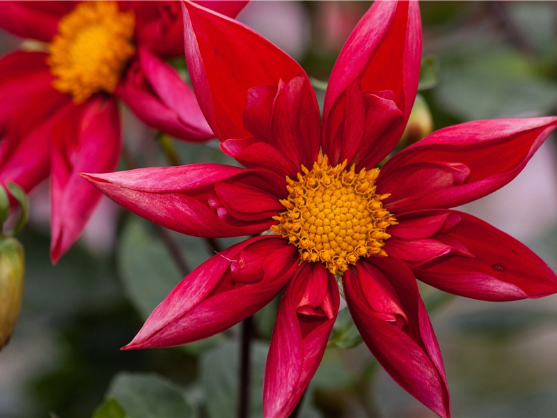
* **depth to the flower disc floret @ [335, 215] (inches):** 7.2
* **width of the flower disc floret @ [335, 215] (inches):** 0.8
